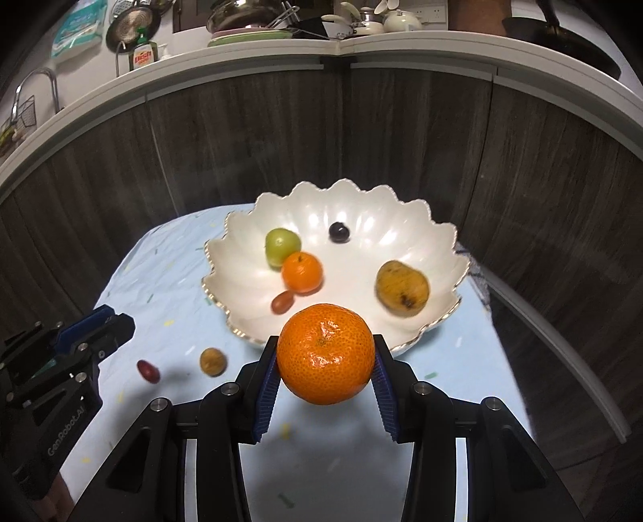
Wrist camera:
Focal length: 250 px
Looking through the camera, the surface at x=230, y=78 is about 35.3 cm away.
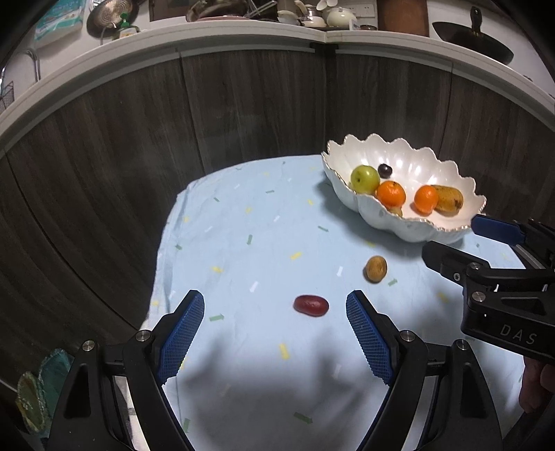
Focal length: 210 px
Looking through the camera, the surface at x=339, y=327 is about 18.1 cm away.
